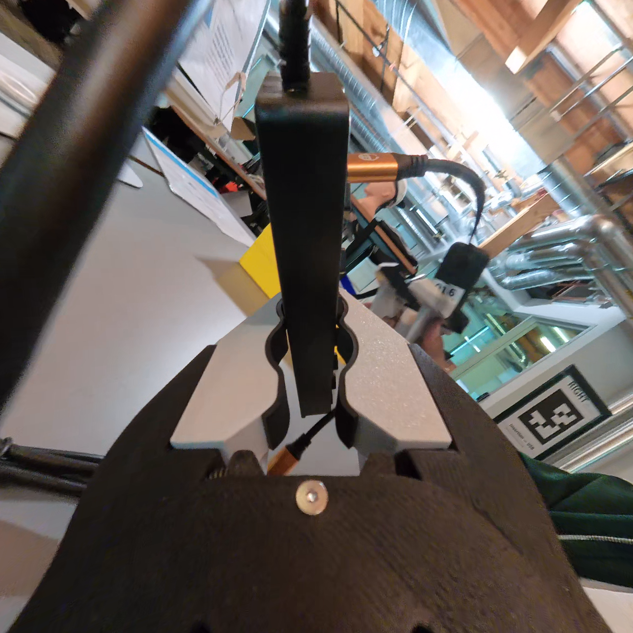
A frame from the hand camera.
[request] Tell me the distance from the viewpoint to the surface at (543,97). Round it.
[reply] 256 centimeters.
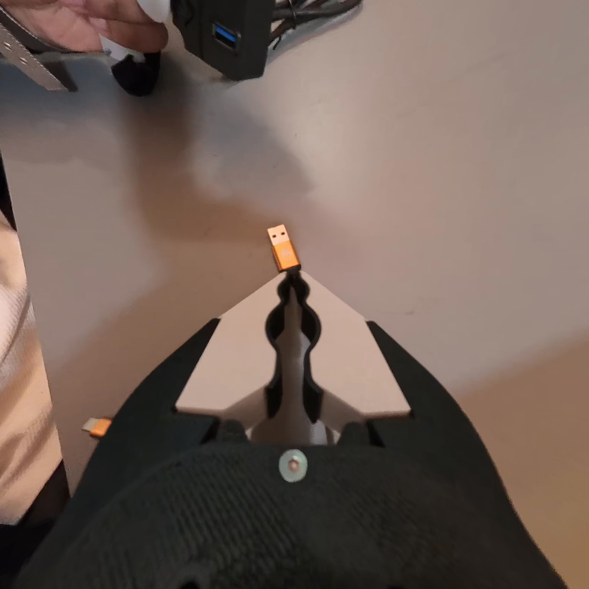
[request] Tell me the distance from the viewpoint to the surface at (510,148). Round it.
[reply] 16 centimeters.
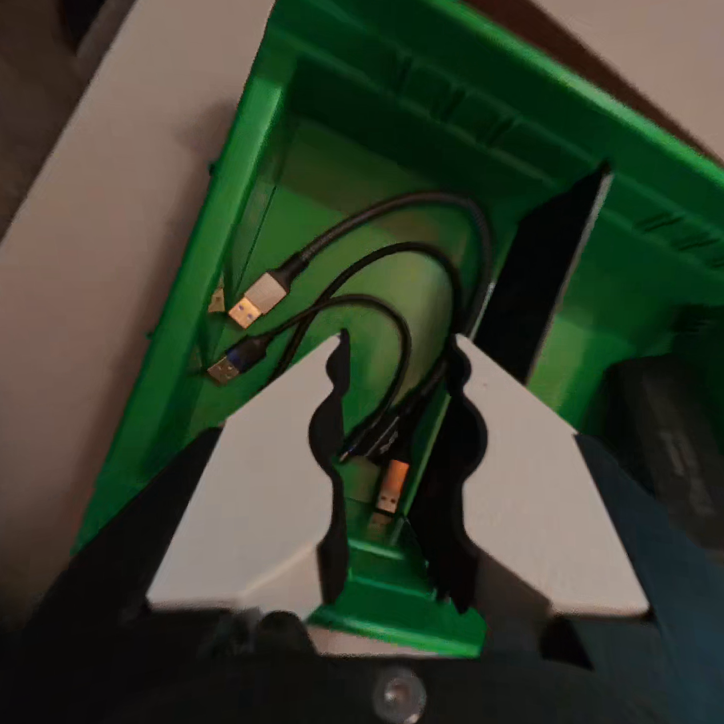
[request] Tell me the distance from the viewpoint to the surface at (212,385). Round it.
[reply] 25 centimeters.
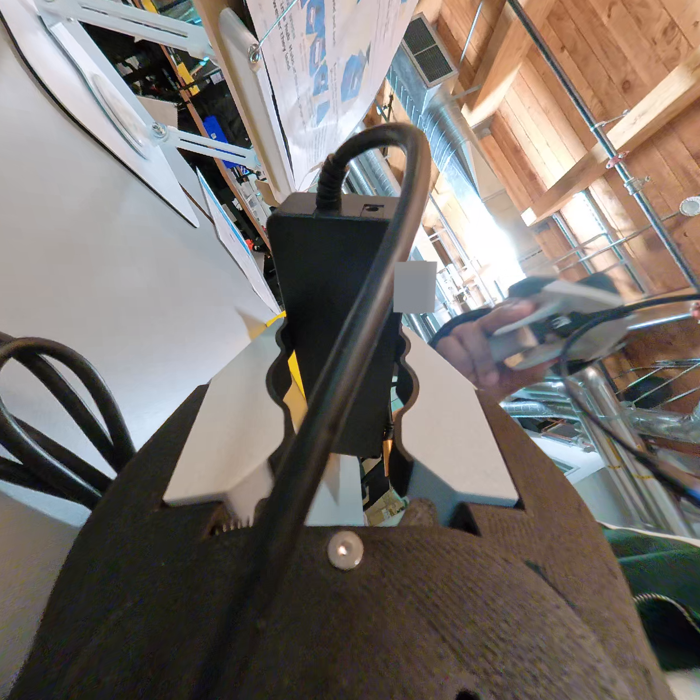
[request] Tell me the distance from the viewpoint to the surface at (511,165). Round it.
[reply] 328 centimeters.
